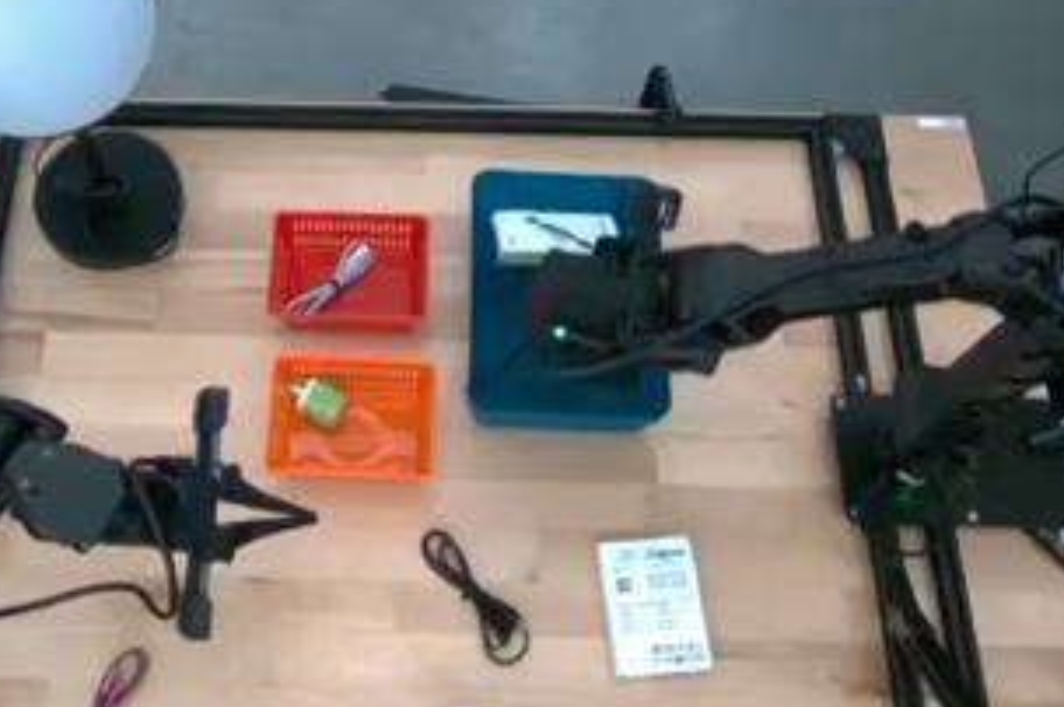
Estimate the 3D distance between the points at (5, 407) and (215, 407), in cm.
14.7
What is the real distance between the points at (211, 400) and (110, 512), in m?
0.11
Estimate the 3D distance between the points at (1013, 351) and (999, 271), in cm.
13.3
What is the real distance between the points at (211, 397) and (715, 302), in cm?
36.8
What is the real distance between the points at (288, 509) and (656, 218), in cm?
38.8
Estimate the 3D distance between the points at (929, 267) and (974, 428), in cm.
25.3
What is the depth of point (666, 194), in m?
0.93
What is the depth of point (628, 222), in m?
0.94
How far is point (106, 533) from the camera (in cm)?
79.3
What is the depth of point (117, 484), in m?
0.80
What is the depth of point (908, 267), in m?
0.71
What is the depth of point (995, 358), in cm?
80.7
